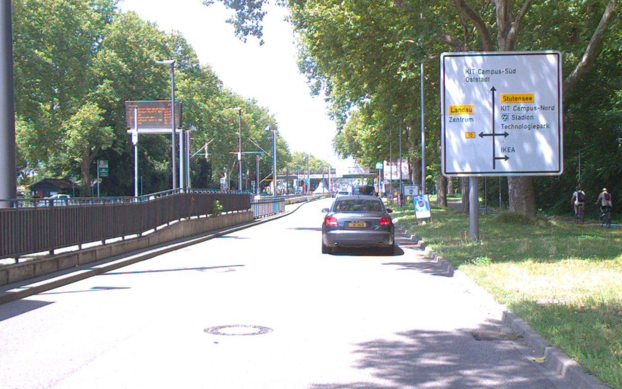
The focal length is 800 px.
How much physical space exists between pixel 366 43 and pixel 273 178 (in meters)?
39.1

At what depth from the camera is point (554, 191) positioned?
62.9m

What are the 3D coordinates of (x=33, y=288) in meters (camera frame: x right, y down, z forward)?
(-4.05, 1.32, 12.18)

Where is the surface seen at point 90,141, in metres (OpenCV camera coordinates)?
(-21.35, -4.95, 80.28)

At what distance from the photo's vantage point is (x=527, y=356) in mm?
7582

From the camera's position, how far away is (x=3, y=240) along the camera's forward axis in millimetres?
12476

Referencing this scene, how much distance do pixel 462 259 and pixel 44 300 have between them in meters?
8.34

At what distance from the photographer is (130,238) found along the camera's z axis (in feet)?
65.6

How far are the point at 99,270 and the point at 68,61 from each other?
52.6 metres

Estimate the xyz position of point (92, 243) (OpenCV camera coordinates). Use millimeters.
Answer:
(-4322, 922, 16433)

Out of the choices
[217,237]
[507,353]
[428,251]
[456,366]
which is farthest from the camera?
[217,237]

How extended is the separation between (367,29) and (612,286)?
77.6ft

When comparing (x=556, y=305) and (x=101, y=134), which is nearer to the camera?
(x=556, y=305)

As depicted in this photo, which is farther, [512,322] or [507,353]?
[512,322]

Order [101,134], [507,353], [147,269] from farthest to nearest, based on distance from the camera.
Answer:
[101,134] > [147,269] > [507,353]

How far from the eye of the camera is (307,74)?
249ft

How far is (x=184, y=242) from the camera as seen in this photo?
22.6 meters

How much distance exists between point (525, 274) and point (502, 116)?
9.65m

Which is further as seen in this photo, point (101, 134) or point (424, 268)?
point (101, 134)

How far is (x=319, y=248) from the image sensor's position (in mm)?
22860

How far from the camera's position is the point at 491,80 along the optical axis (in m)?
21.6

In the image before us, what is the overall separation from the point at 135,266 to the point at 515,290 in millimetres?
8820

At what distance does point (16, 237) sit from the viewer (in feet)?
42.4
